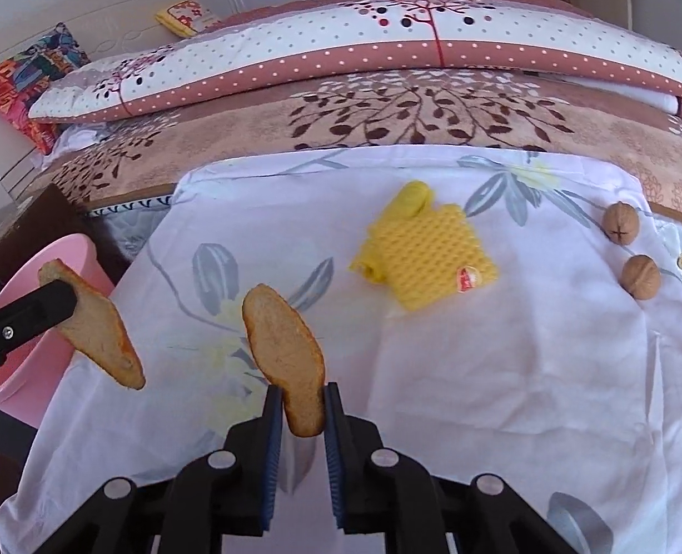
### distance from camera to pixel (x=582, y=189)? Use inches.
10.1 inches

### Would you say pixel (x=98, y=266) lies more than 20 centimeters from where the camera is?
yes

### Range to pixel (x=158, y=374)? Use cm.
20.4 centimeters

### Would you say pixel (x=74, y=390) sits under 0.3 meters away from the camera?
yes

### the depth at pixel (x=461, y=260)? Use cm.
20.5 centimeters

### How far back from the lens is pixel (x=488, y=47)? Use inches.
16.0 inches

